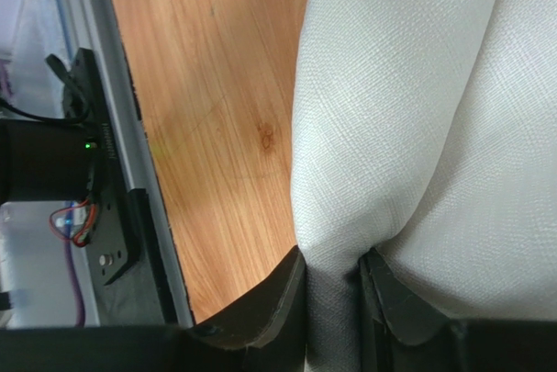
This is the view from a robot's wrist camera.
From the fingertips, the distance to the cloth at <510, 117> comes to 0.077 meters.
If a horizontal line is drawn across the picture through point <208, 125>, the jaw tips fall below it.
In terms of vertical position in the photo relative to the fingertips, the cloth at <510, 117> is further up.
